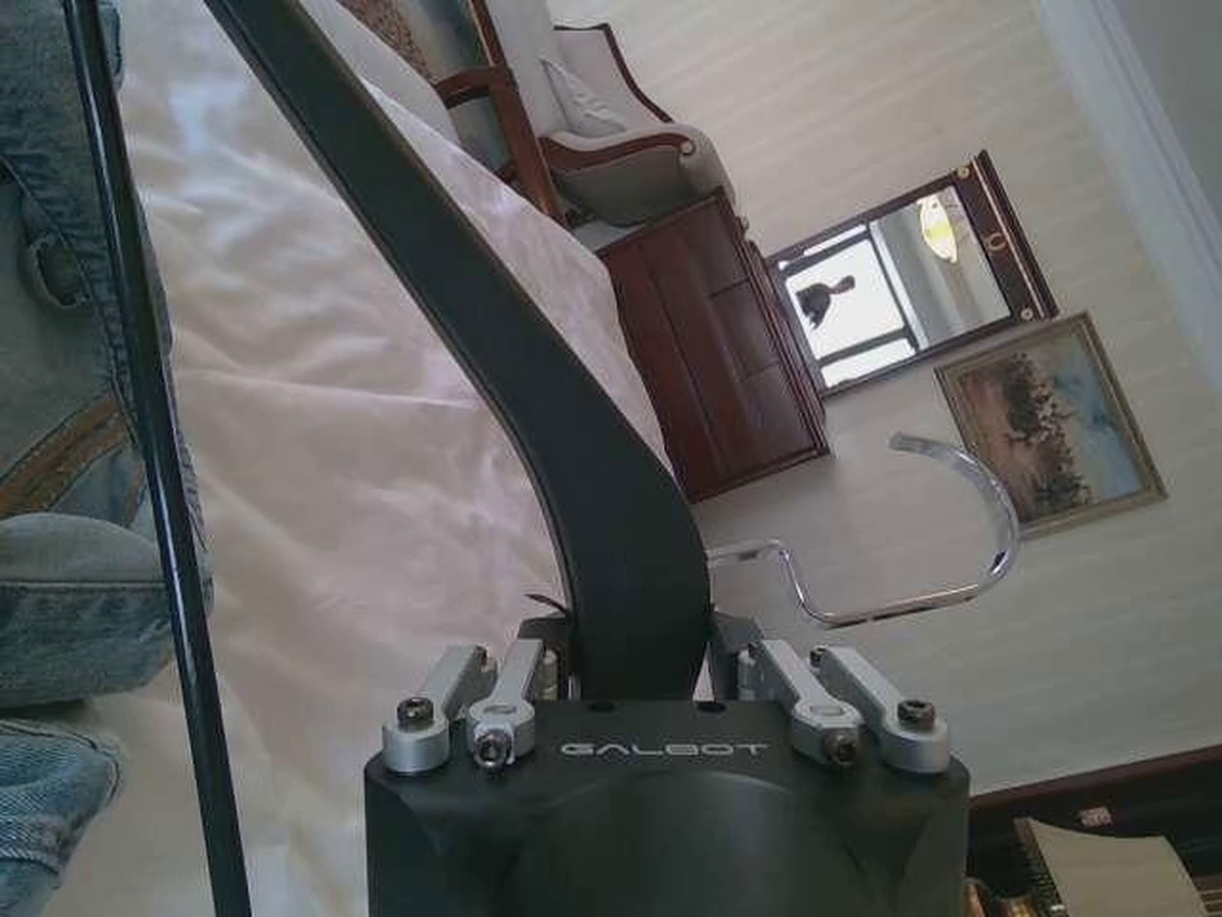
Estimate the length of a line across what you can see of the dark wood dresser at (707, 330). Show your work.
Physical span: about 113.0 cm
Opposite edges: (665, 218), (763, 475)
Span in pixels = sqrt((763 - 665)^2 + (475 - 218)^2) = 275 px
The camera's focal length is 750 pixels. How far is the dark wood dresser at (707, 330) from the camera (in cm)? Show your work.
Distance from the camera = focal length * physical span / span in pixels = 750 * 113.0 / 275 = 308.2 cm
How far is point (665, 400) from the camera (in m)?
3.062
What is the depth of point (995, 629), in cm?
313.3
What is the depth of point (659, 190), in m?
3.143
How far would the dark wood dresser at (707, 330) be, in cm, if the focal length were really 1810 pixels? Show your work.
Distance from the camera = focal length * physical span / span in pixels = 1810 * 113.0 / 275 = 743.7 cm
